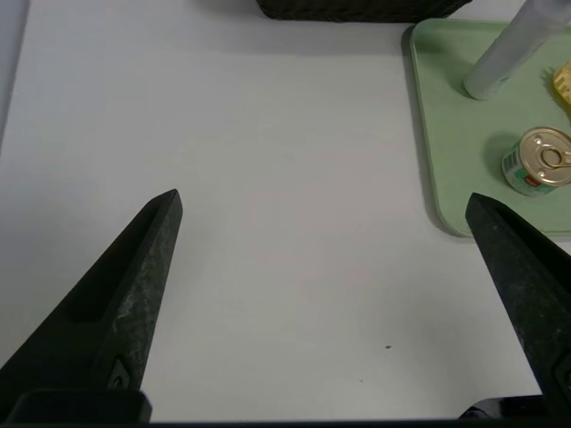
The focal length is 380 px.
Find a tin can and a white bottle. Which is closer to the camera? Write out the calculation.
Tin can: pixel (543, 158), depth ≈ 37.7 cm
White bottle: pixel (543, 16), depth ≈ 32.3 cm
Comparison: 32.3 < 37.7
Answer: white bottle
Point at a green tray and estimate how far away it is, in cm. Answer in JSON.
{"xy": [474, 128], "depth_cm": 42.3}
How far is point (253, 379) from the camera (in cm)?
32.6
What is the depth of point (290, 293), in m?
0.352
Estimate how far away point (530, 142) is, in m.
0.382
